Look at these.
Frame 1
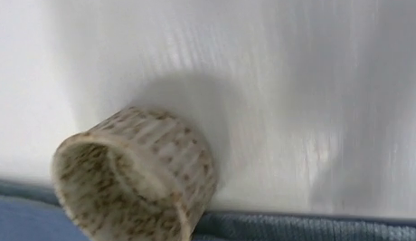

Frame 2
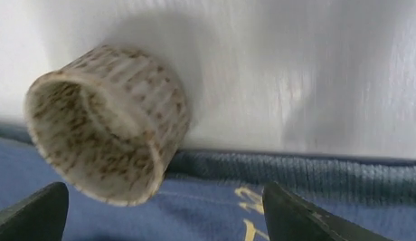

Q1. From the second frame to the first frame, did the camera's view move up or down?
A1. up

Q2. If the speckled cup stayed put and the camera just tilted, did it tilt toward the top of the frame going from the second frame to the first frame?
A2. yes

